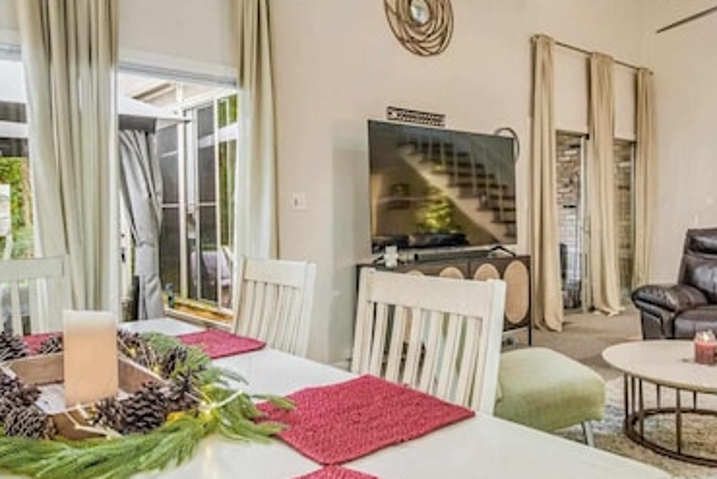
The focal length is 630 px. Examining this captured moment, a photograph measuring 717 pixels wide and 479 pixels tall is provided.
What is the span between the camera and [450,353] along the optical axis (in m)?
1.47

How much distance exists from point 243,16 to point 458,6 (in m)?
2.05

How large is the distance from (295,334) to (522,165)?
4.09 metres

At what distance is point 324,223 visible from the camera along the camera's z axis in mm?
4212

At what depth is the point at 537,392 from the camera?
2463 millimetres

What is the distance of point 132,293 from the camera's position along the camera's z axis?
4319 mm

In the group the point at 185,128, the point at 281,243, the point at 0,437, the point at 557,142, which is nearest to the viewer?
the point at 0,437

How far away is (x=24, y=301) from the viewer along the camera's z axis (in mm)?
3209

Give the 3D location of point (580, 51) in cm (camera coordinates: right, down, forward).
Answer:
(224, -190, 611)

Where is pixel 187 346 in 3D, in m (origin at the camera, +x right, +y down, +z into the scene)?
(-0.43, 0.26, 1.64)

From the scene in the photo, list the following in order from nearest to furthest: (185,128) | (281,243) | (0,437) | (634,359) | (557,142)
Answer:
(0,437) < (634,359) < (281,243) < (185,128) < (557,142)

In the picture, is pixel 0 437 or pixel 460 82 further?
pixel 460 82

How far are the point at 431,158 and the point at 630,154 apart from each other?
362cm

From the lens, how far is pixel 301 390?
1353mm

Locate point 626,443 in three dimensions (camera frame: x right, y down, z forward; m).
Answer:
(1.22, 0.92, 2.82)

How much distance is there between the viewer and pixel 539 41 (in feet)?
18.2

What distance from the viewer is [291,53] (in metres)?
4.00

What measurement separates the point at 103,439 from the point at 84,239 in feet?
7.34

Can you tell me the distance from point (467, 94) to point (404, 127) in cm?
109

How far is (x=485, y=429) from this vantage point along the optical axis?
44.0 inches

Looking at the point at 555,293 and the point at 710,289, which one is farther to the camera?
the point at 555,293

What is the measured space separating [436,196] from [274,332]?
2.68 metres
